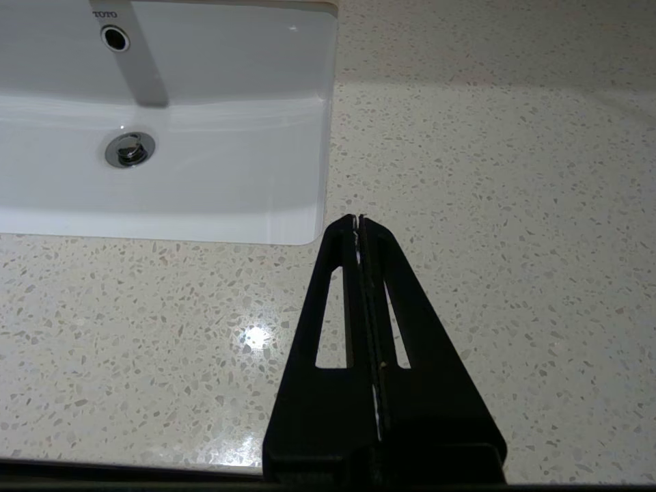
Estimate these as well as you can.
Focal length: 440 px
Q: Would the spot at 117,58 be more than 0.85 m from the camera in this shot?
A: Nope
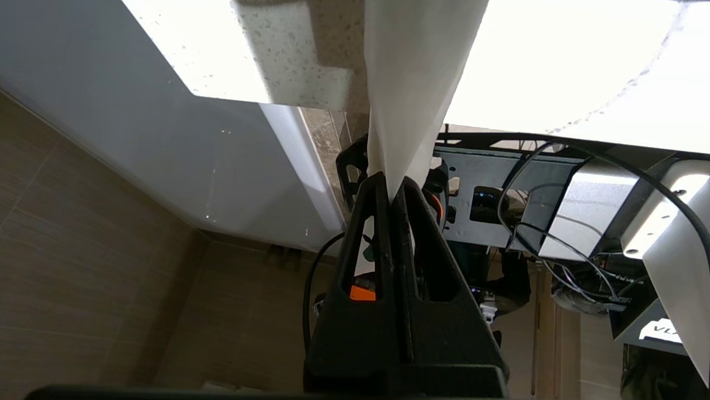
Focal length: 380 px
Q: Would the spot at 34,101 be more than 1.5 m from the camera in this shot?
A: Nope
